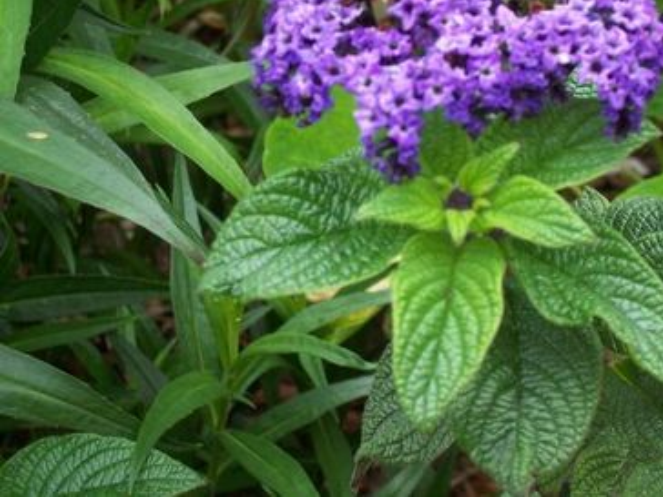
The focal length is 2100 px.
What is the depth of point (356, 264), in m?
0.476
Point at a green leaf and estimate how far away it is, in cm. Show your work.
Pixel: (303, 235)
Opposite edges: (204, 270), (381, 188)
Size in pixels = sqrt((381 - 204)^2 + (270 - 188)^2) = 195 px
True size: about 4.4 cm
Distance = focal length * true size / size in pixels = 2100 * 4.4 / 195 = 47.4 cm
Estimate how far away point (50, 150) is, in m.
0.537
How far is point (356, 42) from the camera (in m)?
0.474
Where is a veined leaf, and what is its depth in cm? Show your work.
Pixel: (150, 110)
Opposite edges: (57, 50), (250, 184)
Size in pixels = sqrt((250 - 57)^2 + (184 - 50)^2) = 235 px
True size: about 6.5 cm
Distance = focal length * true size / size in pixels = 2100 * 6.5 / 235 = 58.1 cm
